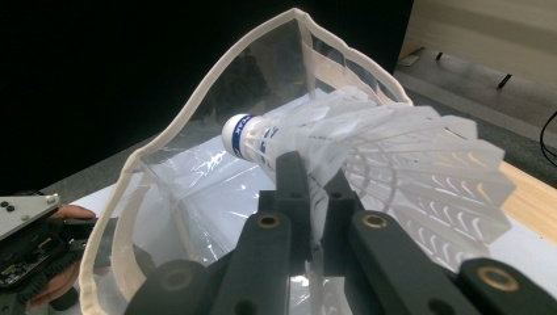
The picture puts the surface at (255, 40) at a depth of thirty centimetres.
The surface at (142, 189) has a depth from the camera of twenty-six centimetres.
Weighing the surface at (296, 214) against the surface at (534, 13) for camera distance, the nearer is the surface at (296, 214).
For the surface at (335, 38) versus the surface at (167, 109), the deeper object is the surface at (167, 109).
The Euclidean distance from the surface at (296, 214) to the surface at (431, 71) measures two hundred four centimetres.
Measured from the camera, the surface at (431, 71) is one hundred seventy-nine centimetres away.
